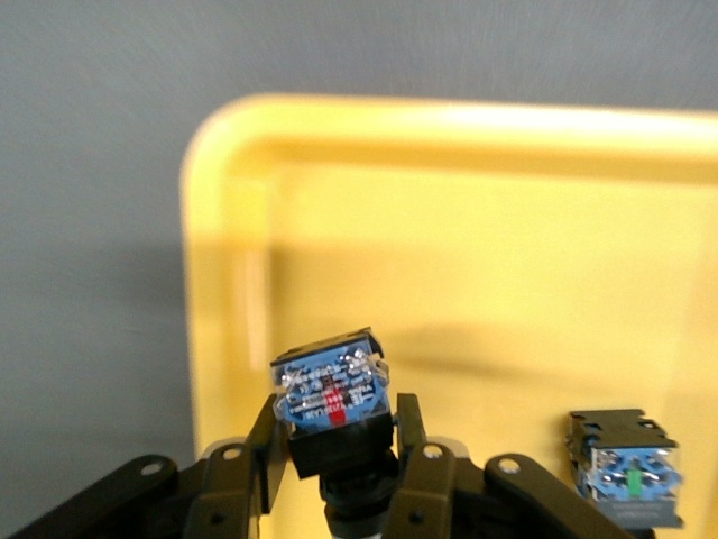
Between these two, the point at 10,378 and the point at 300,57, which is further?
the point at 10,378

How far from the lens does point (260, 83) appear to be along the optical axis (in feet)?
0.619

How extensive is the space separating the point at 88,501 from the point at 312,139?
130 millimetres

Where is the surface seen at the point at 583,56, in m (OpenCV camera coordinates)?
(0.088, -0.085, 0.171)

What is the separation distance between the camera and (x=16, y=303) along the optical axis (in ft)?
0.754

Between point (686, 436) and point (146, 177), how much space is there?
0.925 feet

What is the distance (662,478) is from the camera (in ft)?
0.583

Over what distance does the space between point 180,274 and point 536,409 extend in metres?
0.186

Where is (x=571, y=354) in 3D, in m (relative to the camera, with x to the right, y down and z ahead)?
(0.096, 0.038, 0.199)

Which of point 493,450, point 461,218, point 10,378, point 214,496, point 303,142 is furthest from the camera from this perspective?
point 10,378

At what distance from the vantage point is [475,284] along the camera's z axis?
19.6 centimetres

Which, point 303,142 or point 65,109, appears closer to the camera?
point 303,142

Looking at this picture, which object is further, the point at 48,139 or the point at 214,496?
the point at 48,139

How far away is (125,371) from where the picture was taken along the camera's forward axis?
0.231 m

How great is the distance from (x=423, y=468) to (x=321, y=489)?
4.8 cm

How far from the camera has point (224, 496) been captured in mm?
94

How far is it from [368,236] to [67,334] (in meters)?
0.171

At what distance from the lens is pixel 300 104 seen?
0.162 meters

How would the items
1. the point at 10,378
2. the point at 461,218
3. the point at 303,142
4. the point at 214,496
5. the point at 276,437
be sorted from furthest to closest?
the point at 10,378 → the point at 461,218 → the point at 303,142 → the point at 276,437 → the point at 214,496

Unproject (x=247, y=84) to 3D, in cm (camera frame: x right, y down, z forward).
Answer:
(-5.0, -8.2, 19.0)

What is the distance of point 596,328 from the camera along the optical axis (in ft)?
0.638

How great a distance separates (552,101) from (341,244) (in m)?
0.107

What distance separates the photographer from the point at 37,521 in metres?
0.093
